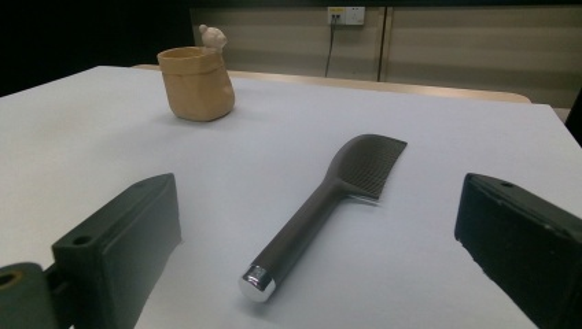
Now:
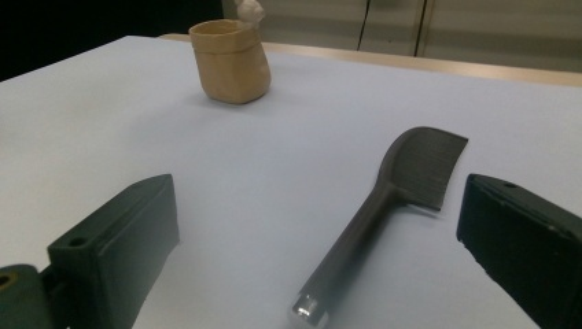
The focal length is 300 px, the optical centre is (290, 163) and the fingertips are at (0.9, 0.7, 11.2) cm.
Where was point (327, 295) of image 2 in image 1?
[274, 266]
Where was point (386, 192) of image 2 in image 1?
[332, 185]
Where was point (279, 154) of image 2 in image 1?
[240, 161]
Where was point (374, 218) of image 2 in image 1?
[320, 206]
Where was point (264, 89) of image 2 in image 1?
[228, 108]
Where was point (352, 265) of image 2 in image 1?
[299, 243]
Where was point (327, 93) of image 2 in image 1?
[287, 110]
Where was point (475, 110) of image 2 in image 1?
[415, 120]
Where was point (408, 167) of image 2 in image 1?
[353, 166]
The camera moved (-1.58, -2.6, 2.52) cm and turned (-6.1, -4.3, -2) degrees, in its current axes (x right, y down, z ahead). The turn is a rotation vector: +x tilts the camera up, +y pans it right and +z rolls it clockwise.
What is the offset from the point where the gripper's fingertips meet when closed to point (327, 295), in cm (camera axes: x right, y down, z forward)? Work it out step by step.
Match in image 1: (274, 266)
Lens distortion: small
With the camera's turn undone = (274, 266) rotated by (6.1, 4.3, 2) degrees = (294, 231)
Disparity in y = 231 - 295 = -64 px
Pixels from centre = 231 - 163 = 68 px
Depth = (focal length × move down - pixels from centre × move ahead) / disparity = (300 × (-2.6) - 68 × 2.52) / (-64) = (-780 - 171.36) / (-64) = -951.36 / (-64) = 14.9 cm
Right of the camera = (x - centre x) × depth / focal length = (327 - 290) × 14.9 / 300 = 1.8 cm
Down from the camera = (y - centre y) × depth / focal length = (295 - 163) × 14.9 / 300 = 6.6 cm
From the fingertips = (right, down, depth) - fingertips = (1.8, 6.6, 14.9) - (0.9, 0.7, 11.2) = (0.9, 5.9, 3.7) cm
Would closing now pinch that exact spot? no
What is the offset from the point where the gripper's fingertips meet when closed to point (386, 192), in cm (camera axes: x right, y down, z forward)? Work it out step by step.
Match in image 1: (332, 185)
Lens distortion: small
With the camera's turn undone = (332, 185) rotated by (6.1, 4.3, 2) degrees = (355, 155)
Disparity in y = 155 - 192 = -37 px
Pixels from centre = 155 - 163 = -8 px
Depth = (focal length × move down - pixels from centre × move ahead) / disparity = (300 × (-2.6) - (-8) × 2.52) / (-37) = (-780 - (-20.16)) / (-37) = -759.84 / (-37) = 20.5 cm
Right of the camera = (x - centre x) × depth / focal length = (386 - 290) × 20.5 / 300 = 6.6 cm
Down from the camera = (y - centre y) × depth / focal length = (192 - 163) × 20.5 / 300 = 2.0 cm
From the fingertips = (right, down, depth) - fingertips = (6.6, 2.0, 20.5) - (0.9, 0.7, 11.2) = (5.7, 1.3, 9.3) cm
Would closing now pinch that exact spot? no
